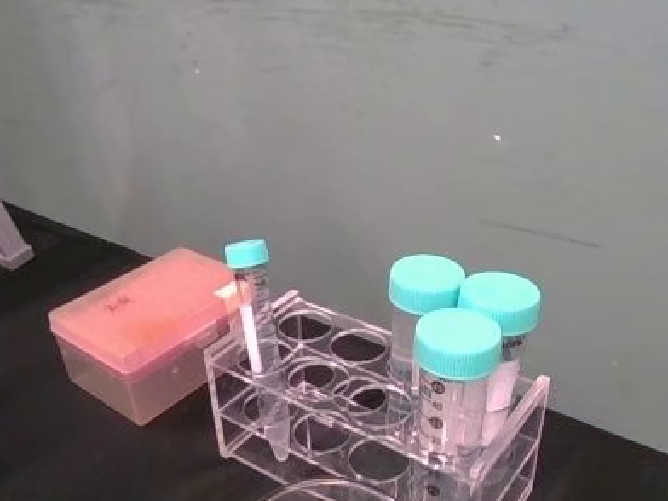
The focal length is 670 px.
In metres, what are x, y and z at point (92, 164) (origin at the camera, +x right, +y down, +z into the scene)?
(-0.398, -0.142, 1.095)

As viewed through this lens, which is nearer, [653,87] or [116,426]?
[116,426]

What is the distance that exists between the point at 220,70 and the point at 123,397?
53.8cm

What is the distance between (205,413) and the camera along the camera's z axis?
1.329 feet

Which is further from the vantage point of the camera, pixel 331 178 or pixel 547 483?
pixel 331 178

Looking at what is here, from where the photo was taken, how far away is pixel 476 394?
10.44 inches

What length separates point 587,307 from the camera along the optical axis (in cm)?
67.2

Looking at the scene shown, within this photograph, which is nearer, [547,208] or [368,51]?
[547,208]

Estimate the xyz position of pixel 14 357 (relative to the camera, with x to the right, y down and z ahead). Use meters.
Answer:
(-0.232, 0.077, 0.467)

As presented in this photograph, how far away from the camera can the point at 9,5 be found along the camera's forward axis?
1050 mm

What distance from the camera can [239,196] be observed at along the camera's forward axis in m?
0.909

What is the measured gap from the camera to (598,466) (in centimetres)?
35.8

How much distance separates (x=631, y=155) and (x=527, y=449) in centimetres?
35.7

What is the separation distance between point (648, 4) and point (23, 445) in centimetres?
54.8

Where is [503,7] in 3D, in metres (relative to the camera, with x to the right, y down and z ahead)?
(0.145, -0.208, 0.606)

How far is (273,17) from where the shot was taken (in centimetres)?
75.5

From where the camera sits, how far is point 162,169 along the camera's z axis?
38.90 inches

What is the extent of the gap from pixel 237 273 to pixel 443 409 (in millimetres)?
127

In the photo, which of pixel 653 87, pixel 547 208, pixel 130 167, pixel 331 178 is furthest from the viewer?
pixel 130 167

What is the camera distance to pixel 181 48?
33.81 inches

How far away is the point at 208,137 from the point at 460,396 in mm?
699

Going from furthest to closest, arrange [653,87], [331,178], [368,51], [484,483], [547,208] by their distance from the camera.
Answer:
[331,178]
[368,51]
[547,208]
[653,87]
[484,483]

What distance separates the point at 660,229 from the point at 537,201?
0.356 ft
